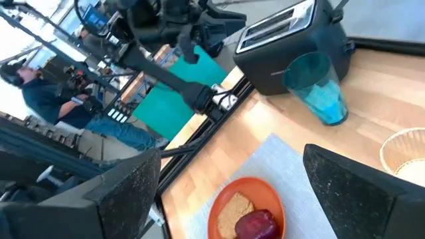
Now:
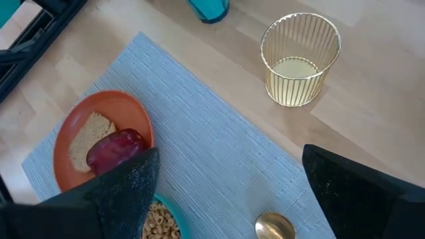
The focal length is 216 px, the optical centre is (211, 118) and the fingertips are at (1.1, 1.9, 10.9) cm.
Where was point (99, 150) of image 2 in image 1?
[244, 223]
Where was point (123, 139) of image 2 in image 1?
[261, 218]
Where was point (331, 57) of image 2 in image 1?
out of view
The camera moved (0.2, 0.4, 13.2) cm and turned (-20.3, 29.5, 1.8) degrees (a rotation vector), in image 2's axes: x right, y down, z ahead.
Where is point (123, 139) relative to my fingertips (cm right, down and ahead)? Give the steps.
Match in image 1: (261, 218)
Lens distortion: small, but the point shifts too little to triangulate reliably
Depth by eye ≈ 31.4 cm
Right of the camera = (x - centre x) × depth / focal length = (123 - 211) × 31.4 / 216 = -12.8 cm
Down from the camera = (y - centre y) × depth / focal length = (139 - 118) × 31.4 / 216 = 3.1 cm
From the fingertips = (right, down, depth) - fingertips = (-12.8, 3.1, 31.4) - (1.1, 1.9, 10.9) = (-13.9, 1.2, 20.5) cm
Between the fingers? no
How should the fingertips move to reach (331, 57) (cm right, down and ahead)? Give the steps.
Match in image 1: out of view, so can't triangulate
Depth by eye ≈ 23.3 cm
Right of the camera ≈ 13.1 cm
Down from the camera ≈ -6.7 cm
From the fingertips = (right, down, depth) - fingertips = (13.1, -6.7, 23.3) - (1.1, 1.9, 10.9) = (12.0, -8.6, 12.4) cm
Between the fingers? no
